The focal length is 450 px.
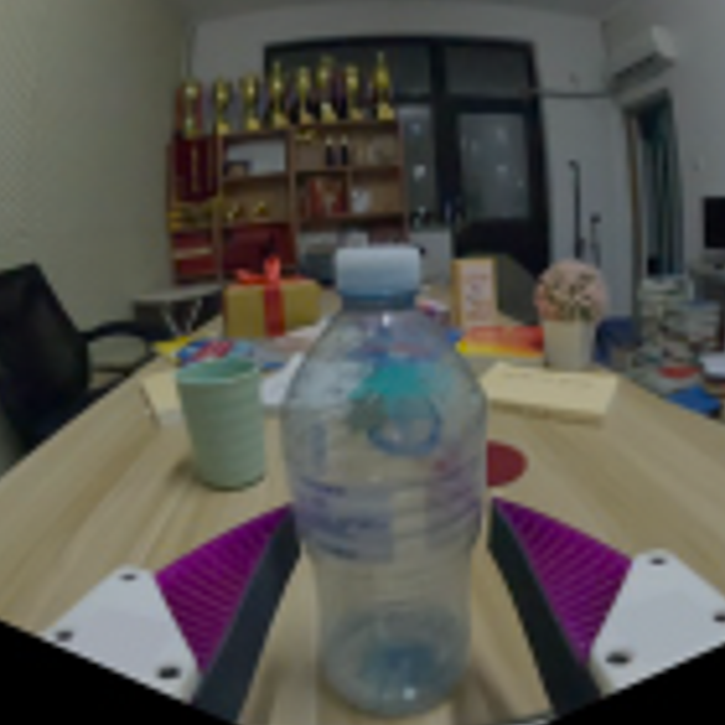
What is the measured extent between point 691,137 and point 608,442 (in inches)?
125.15

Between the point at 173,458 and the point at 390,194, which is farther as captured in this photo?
the point at 390,194

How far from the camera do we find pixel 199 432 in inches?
15.11

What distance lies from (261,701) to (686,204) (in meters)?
3.58

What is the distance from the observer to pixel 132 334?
1637mm

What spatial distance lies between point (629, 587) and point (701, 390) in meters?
2.13

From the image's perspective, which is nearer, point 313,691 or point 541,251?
point 313,691

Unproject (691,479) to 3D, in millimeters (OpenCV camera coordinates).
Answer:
(298, 114, 323)

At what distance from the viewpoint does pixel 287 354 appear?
2.639 feet

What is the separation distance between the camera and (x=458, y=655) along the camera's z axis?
0.16 metres

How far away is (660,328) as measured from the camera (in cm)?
204.3

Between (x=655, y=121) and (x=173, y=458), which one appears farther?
(x=655, y=121)

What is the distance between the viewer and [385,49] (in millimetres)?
3108

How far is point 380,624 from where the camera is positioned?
0.15 m

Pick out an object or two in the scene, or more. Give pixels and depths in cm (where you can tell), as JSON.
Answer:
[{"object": "shelf", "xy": [302, 163], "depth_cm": 323.0}, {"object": "clear water bottle", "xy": [385, 484]}, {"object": "tabletop", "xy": [639, 458], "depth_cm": 38.1}, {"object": "green cup", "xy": [225, 422], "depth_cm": 38.0}]

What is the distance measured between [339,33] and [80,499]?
3915 mm

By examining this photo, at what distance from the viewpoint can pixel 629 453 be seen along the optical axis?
39.5 cm

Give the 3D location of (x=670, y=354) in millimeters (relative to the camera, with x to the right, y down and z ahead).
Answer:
(1608, -17, 1975)
